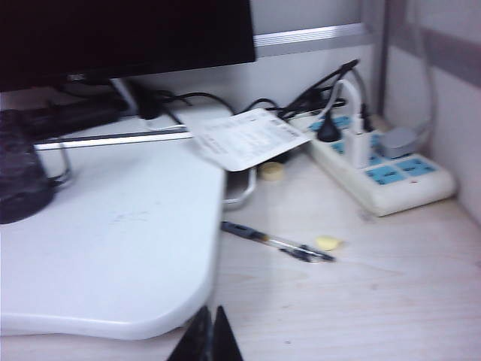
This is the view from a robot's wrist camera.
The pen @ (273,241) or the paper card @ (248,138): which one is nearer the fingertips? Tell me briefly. Looks like the pen.
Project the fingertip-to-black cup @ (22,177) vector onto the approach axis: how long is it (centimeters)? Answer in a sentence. The black cup @ (22,177) is 23.7cm ahead.
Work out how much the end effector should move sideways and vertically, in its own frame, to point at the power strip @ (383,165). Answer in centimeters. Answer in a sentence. Aligning the claw with the power strip @ (383,165) in gripper coordinates takes 17.4cm to the right and 12.5cm down.
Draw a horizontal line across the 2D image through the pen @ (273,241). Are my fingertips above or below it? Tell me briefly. The fingertips appear below the pen @ (273,241) in the 2D image.
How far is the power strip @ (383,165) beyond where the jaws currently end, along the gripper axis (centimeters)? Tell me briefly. 31.3cm.
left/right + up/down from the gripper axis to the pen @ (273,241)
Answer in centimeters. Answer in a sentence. In the gripper's frame, pointing the fingers straight at the pen @ (273,241) calls for a shift of 3.6cm to the right and 17.0cm down.
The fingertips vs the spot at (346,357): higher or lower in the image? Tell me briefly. In the image, the fingertips appear higher than the spot at (346,357).
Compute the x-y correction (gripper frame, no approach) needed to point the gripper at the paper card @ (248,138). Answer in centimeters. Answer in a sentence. Aligning the claw with the paper card @ (248,138) in the end effector's frame takes 0.6cm to the right and 11.2cm down.
